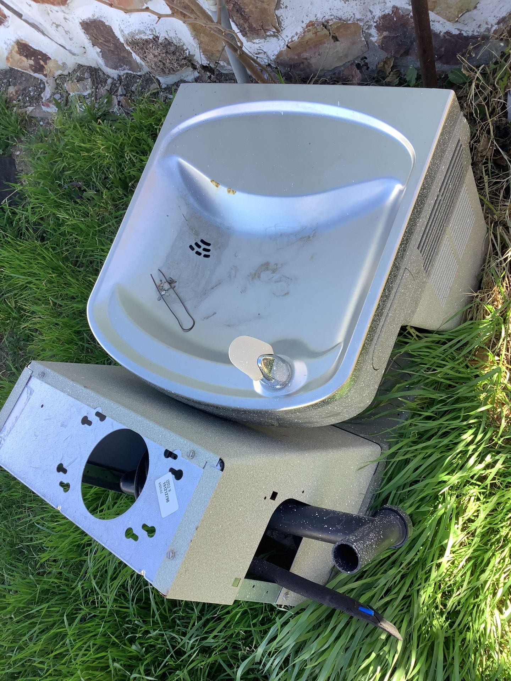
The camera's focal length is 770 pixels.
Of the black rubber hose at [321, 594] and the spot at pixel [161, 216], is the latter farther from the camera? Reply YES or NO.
YES

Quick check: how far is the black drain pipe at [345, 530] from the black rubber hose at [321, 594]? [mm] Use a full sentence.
Measured point to point, the black drain pipe at [345, 530] and the black rubber hose at [321, 594] are 110 mm apart.

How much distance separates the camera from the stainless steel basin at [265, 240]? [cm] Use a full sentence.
Looking through the camera, the stainless steel basin at [265, 240] is about 119.9 cm away.

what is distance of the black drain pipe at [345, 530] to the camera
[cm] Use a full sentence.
From the viewpoint of this photo, the black drain pipe at [345, 530] is 105.0 cm away.

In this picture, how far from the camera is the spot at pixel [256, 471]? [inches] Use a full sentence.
Along the camera's viewing axis, the spot at pixel [256, 471] is 40.8 in out.

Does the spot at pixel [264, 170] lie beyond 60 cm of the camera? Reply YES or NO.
YES

